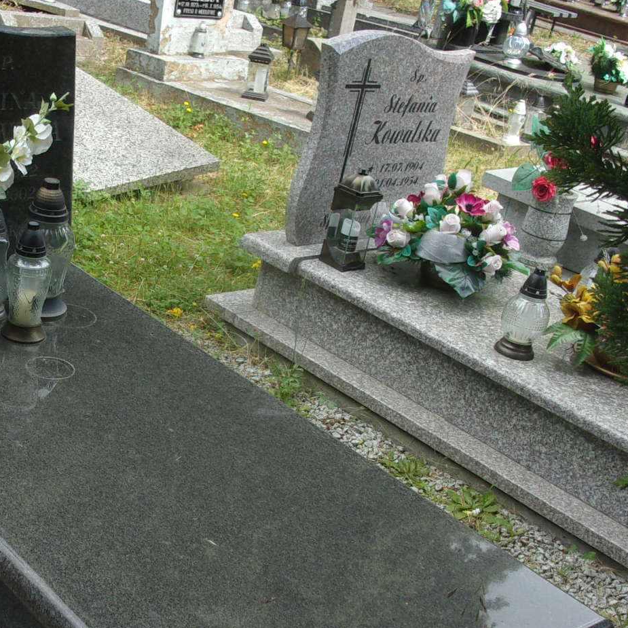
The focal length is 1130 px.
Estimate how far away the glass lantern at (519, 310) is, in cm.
284.5
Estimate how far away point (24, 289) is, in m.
2.43
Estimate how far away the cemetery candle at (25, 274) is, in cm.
248.1
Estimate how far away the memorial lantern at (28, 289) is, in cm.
248.1
